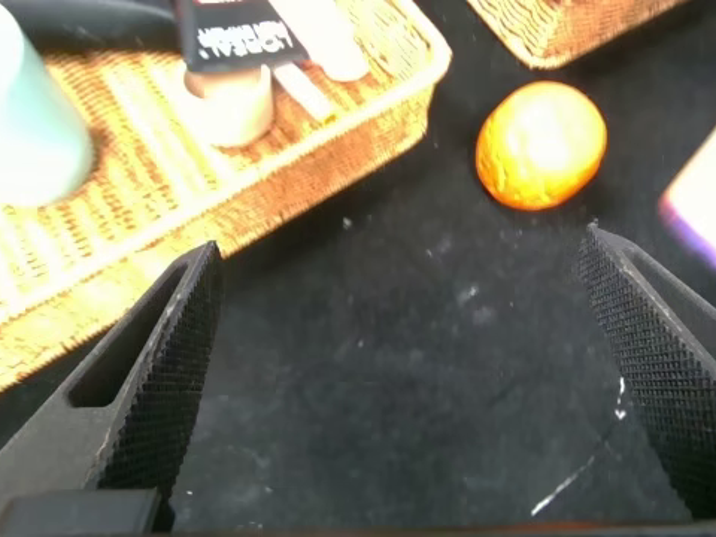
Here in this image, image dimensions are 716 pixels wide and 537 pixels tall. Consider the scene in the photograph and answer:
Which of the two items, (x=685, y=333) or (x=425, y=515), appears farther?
(x=425, y=515)

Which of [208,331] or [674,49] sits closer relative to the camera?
[208,331]

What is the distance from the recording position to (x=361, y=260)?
30.5 cm

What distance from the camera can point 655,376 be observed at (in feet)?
0.297

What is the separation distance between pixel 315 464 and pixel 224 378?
0.070m

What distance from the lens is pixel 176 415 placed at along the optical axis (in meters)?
0.093

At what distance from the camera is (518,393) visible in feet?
0.920

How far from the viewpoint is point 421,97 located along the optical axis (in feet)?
0.960

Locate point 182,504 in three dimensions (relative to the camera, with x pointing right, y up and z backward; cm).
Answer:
(-9.0, -12.2, -24.8)

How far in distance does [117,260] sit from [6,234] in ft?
0.371

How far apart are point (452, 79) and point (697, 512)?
1.097 feet

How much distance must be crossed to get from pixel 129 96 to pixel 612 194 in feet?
1.115

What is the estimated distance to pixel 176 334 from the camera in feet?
0.306

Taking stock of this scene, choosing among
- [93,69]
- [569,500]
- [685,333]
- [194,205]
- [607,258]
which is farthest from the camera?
[93,69]

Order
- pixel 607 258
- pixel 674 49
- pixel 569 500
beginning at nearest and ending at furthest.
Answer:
pixel 607 258
pixel 569 500
pixel 674 49

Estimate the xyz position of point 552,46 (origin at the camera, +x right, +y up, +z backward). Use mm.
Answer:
(143, 163, -351)

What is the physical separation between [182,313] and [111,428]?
0.096 ft

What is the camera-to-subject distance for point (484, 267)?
1.011ft

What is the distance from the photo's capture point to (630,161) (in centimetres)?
34.3

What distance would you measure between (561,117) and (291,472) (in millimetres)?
247

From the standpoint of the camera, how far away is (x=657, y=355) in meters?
0.090

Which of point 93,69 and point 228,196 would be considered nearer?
point 228,196

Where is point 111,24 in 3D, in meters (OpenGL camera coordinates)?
(-0.161, 0.159, -0.313)
